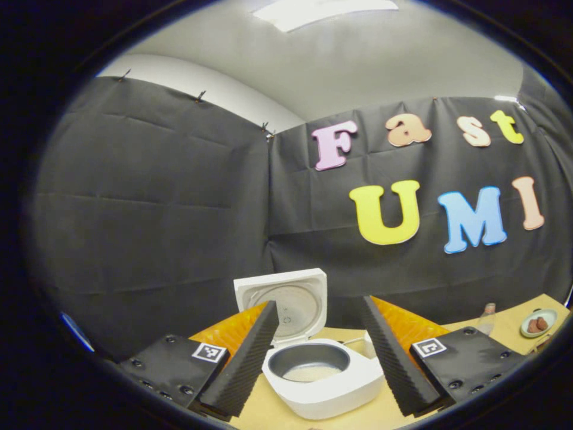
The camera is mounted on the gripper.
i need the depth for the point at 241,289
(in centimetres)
41.5cm

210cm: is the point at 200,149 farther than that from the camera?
no

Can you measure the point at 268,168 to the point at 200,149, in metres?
0.568m

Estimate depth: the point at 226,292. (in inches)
36.3in

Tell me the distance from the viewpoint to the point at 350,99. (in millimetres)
2366mm

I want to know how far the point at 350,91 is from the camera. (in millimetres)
2174mm

